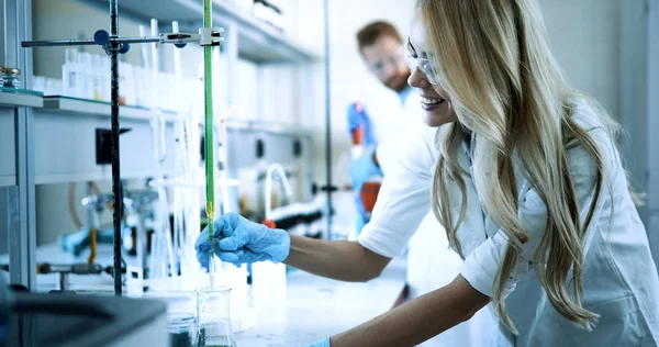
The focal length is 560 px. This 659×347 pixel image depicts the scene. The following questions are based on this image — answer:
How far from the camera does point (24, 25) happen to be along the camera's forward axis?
47.9 inches

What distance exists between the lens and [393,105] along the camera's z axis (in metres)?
3.98

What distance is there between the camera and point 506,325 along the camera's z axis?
3.60 ft

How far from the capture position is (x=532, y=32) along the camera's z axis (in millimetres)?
1049

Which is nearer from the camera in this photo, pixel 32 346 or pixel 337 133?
pixel 32 346

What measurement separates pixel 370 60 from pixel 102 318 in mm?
2730

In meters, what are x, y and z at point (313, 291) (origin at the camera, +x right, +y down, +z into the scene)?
(-0.05, 0.36, 1.71)

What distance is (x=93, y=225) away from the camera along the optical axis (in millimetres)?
2588

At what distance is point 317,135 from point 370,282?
7.53 ft

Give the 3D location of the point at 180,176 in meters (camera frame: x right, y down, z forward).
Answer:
(-0.36, 0.01, 1.35)

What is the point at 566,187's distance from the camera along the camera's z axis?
101 cm

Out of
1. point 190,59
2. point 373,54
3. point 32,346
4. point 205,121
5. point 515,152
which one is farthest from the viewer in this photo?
point 373,54

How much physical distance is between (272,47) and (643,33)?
2140 millimetres

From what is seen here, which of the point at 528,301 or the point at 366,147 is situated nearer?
the point at 528,301

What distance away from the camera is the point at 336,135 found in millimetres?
4102

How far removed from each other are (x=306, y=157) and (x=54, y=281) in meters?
2.50

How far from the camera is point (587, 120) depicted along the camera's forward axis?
3.51 ft

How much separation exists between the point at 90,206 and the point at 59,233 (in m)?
0.98

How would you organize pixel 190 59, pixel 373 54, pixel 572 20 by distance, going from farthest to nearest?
pixel 572 20, pixel 373 54, pixel 190 59

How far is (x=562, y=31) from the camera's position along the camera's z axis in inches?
145

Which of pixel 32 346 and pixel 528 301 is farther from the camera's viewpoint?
pixel 528 301

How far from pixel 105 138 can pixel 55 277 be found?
49 centimetres

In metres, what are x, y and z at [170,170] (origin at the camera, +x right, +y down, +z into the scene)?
(-0.51, -0.01, 1.77)
